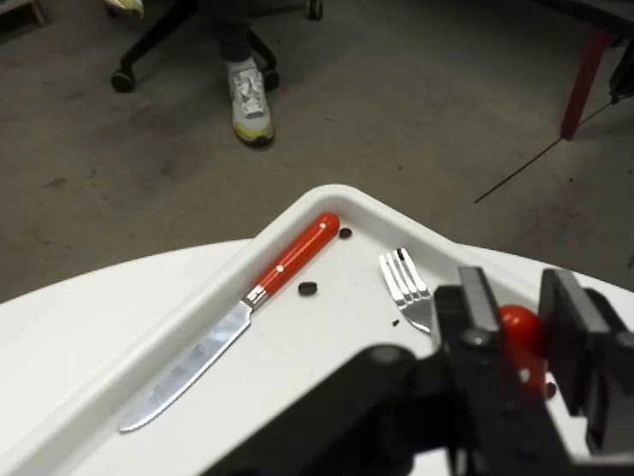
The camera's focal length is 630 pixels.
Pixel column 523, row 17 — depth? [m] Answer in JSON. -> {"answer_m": 2.109}
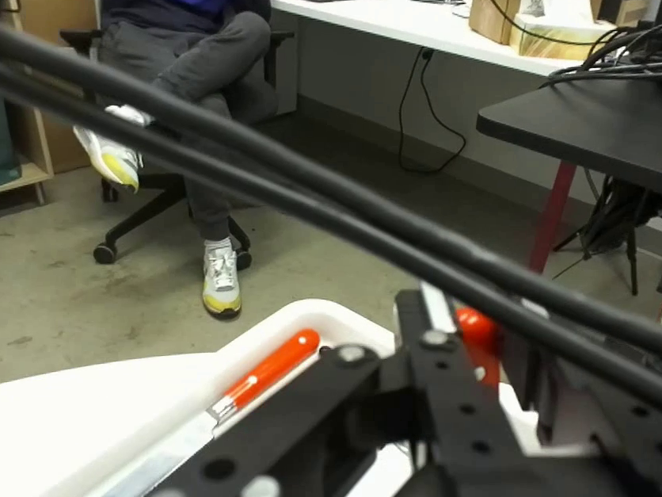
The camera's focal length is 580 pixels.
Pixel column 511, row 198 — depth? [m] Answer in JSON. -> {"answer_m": 2.450}
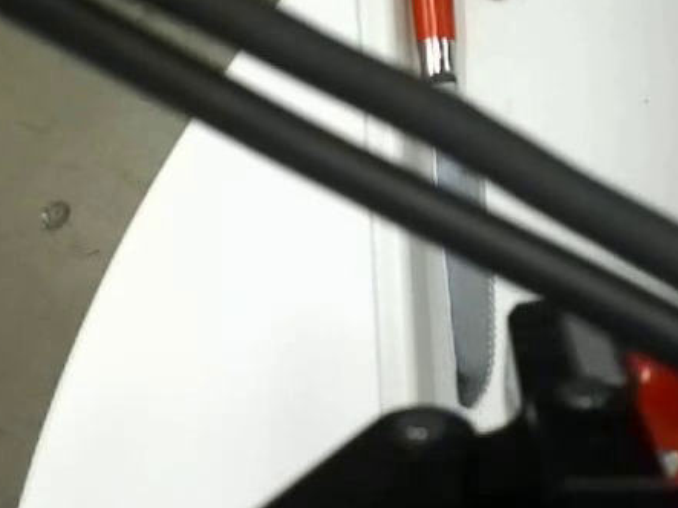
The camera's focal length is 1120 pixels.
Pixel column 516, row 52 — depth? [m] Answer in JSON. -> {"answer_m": 0.387}
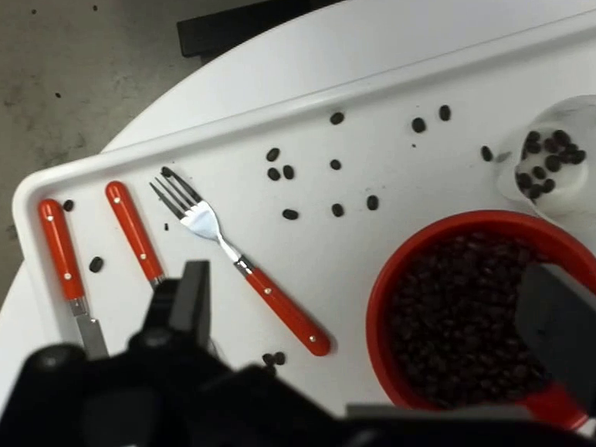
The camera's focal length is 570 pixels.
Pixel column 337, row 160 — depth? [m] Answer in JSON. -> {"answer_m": 0.448}
